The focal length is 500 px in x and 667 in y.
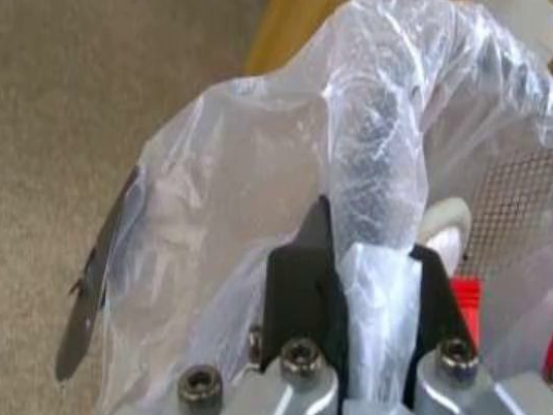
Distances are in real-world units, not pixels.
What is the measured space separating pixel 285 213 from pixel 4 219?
0.480 m

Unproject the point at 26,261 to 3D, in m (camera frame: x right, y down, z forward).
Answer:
(-0.255, 0.042, 0.520)

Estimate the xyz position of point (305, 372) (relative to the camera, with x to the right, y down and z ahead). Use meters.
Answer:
(0.006, 0.023, 0.092)

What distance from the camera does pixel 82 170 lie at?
614 mm

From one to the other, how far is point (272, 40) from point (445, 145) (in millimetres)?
645

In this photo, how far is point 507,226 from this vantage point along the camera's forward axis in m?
0.211

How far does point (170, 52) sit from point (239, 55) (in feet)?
0.451

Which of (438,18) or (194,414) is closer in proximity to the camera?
(194,414)

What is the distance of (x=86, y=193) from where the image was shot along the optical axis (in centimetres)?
59.8

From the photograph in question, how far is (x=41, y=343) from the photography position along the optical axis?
484 mm

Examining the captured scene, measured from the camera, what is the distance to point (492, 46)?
15.7 centimetres

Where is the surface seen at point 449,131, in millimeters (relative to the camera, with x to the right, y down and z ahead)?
(61, -20, 174)

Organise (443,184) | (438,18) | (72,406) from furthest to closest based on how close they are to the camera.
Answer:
(72,406)
(443,184)
(438,18)

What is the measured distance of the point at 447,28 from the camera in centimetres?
14.1

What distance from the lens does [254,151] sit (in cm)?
15.8

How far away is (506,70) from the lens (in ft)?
0.544

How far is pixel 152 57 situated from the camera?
786 millimetres

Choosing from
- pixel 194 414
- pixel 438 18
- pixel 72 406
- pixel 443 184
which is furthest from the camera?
pixel 72 406

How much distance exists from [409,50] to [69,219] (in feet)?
1.710

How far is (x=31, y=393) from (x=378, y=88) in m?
0.447

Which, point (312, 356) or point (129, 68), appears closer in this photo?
point (312, 356)

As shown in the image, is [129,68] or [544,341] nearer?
[544,341]

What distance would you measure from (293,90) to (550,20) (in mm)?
1265
